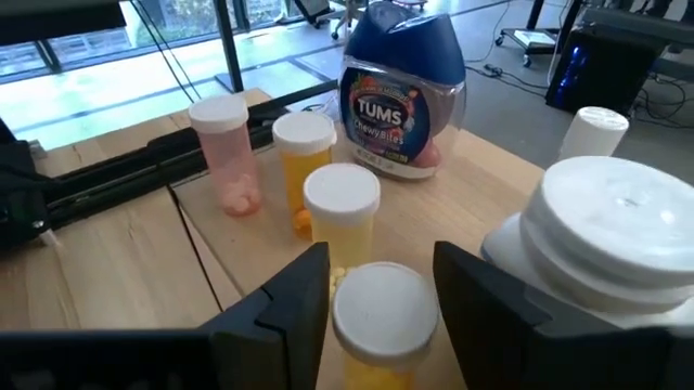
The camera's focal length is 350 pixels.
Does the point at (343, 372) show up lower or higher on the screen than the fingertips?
lower

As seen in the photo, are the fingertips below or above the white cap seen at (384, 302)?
above

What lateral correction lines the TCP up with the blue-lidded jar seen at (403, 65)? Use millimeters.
right: 13 millimeters

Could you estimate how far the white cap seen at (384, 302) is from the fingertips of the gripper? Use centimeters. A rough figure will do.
~2 centimeters

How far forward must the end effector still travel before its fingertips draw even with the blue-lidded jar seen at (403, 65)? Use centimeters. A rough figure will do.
~8 centimeters

